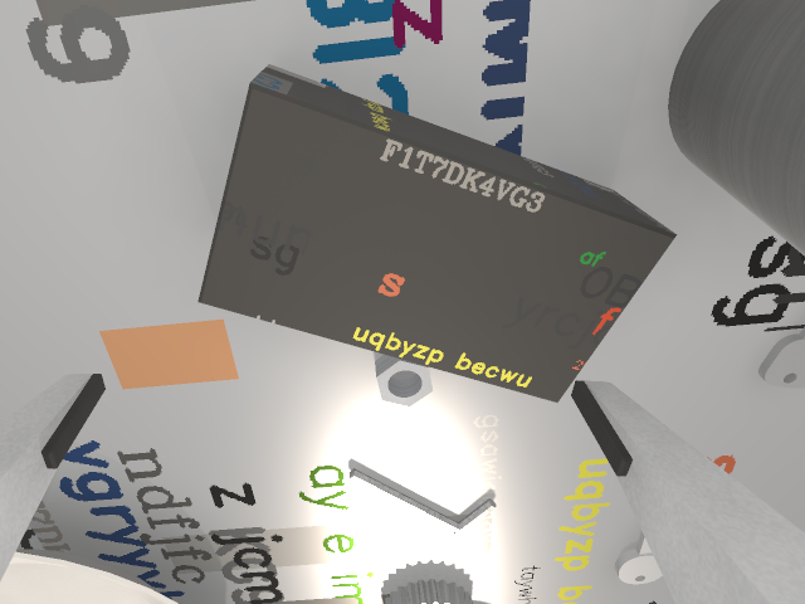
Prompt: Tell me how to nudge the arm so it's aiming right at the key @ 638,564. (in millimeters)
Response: 121 millimeters right, 132 millimeters down

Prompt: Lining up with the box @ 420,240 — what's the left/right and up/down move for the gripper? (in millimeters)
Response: 17 millimeters right, 23 millimeters up

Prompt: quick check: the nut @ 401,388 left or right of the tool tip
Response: right

